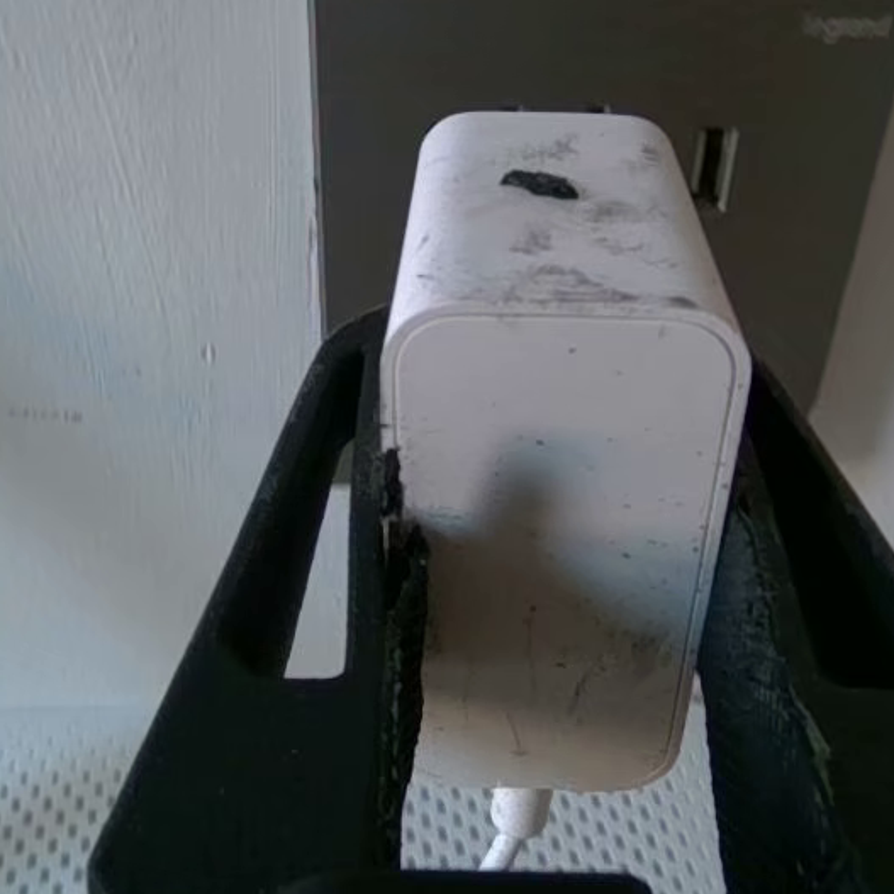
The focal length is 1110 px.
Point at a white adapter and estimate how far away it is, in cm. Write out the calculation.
Position in the image: (565, 355)
Edge pixels: (385, 442), (734, 458)
Apparent span = sqrt((734 - 385)**2 + (458 - 442)**2) = 349 px
Actual span ~ 2.9 cm
Depth = focal length * actual span / apparent span = 1110 * 2.9 / 349 = 9.2 cm
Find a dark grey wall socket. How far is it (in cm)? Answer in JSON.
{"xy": [747, 58], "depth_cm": 16.4}
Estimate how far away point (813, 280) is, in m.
0.19
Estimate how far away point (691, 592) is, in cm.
10.1
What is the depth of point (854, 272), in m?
0.19
